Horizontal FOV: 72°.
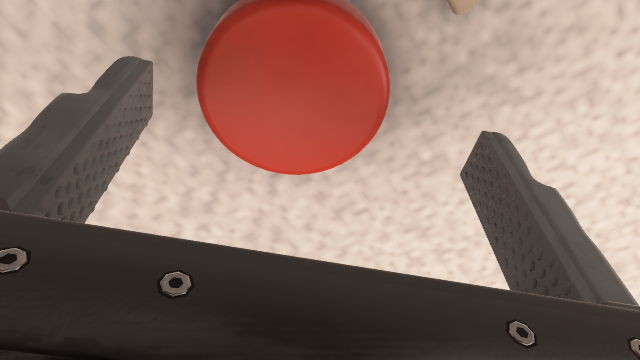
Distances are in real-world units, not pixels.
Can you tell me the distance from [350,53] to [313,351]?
4.42 inches

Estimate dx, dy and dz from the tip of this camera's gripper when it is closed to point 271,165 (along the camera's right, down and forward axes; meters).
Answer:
(-0.019, 0.014, 0.023)

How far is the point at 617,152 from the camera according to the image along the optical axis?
0.194 metres

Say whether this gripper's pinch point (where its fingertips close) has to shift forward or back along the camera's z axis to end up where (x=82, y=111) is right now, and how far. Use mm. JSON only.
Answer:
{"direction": "back", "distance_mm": 45}

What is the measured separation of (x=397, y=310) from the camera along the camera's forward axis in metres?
0.064

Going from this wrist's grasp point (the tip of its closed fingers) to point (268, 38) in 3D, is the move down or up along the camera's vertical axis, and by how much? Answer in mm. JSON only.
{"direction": "up", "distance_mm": 26}

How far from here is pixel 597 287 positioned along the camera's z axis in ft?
0.320

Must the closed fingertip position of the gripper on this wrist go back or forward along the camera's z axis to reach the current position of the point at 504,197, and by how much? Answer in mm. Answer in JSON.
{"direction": "back", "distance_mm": 20}

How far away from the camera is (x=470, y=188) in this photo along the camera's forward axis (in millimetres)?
152

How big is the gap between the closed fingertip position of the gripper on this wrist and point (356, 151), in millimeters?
25

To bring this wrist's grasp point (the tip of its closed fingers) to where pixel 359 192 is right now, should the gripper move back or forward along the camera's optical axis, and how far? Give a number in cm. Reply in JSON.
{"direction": "forward", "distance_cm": 5.6}

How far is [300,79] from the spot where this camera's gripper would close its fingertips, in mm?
16

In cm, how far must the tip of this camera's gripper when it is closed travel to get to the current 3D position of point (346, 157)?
2.6

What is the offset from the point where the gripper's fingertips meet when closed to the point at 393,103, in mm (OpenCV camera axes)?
(30, -11, 29)

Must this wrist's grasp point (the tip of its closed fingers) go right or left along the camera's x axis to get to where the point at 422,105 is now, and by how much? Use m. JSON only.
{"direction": "right", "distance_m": 0.042}

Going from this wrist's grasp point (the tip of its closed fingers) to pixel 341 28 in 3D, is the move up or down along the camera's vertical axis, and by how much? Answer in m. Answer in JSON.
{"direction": "up", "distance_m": 0.029}

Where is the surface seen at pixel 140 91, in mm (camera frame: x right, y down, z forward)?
(-53, -26, 131)

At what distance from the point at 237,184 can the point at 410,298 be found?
14.9 cm

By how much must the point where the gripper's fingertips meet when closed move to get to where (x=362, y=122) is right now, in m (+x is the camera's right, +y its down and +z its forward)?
(0.016, -0.001, 0.011)

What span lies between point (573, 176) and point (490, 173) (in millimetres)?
86
